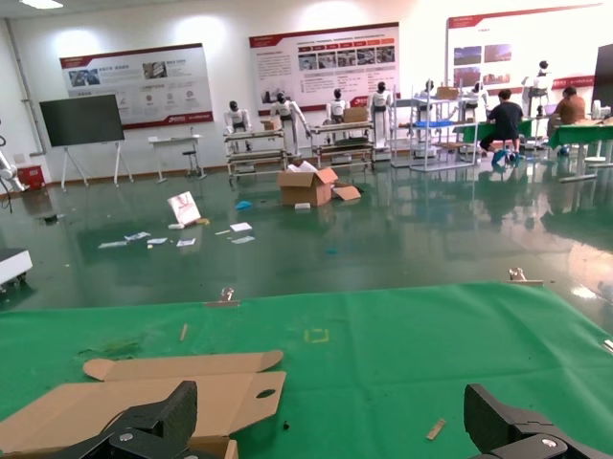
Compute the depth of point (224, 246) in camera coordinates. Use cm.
367.3
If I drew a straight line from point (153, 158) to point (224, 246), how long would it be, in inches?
176.0
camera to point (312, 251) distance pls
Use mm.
3386
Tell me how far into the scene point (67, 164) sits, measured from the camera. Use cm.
705.2
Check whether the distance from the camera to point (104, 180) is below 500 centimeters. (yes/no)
No
